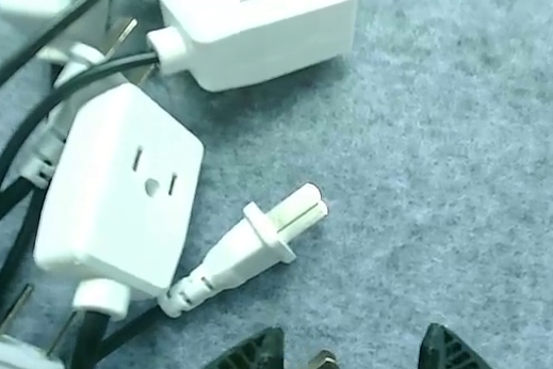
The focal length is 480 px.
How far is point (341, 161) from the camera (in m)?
0.148
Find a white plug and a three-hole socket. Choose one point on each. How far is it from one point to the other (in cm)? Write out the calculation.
White plug: pixel (117, 208), depth ≈ 10.9 cm
Three-hole socket: pixel (152, 185), depth ≈ 12.0 cm
Offset in the image plane ≈ 0.8 cm
Depth offset = 12.0 - 10.9 = 1.1 cm
Distance = √(offset in the image plane² + depth offset²) = √(0.8² + 1.1²) = 1.4 cm
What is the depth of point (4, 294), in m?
0.133
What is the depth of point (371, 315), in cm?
14.3
